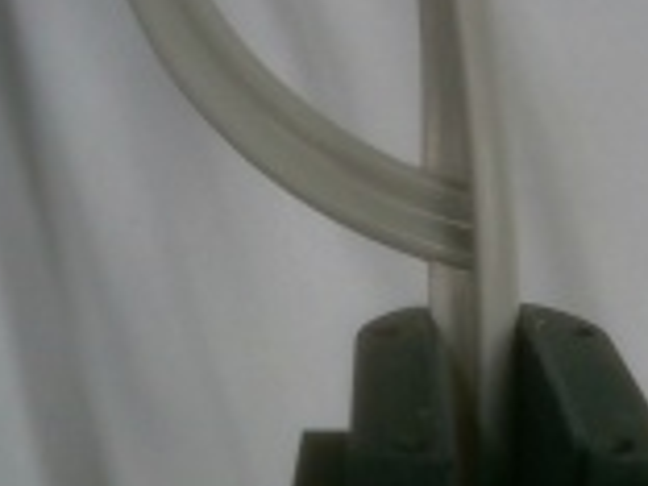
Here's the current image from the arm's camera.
Which one is more in the foreground, point (513, 114) or point (637, 434)?
(A) point (637, 434)
(B) point (513, 114)
(A)
which one closer to camera, point (321, 479) or point (176, 375)?
(A) point (321, 479)
(B) point (176, 375)
(A)
How far from the camera would you say point (591, 284) is?
(A) 0.059 m
(B) 0.199 m
(C) 0.133 m
(D) 0.088 m
(B)
the depth at point (118, 172)?
(A) 0.184 m
(B) 0.782 m
(C) 0.379 m
(A)
How far is it from point (193, 467) over to point (118, 172)?
(A) 0.042 m
(B) 0.060 m
(C) 0.085 m
(B)
How far back from the lens is point (193, 467)?
(A) 0.045 m
(B) 0.175 m
(C) 0.089 m
(B)
How far is point (513, 114) to point (591, 284)?
(A) 0.075 m
(B) 0.042 m
(B)
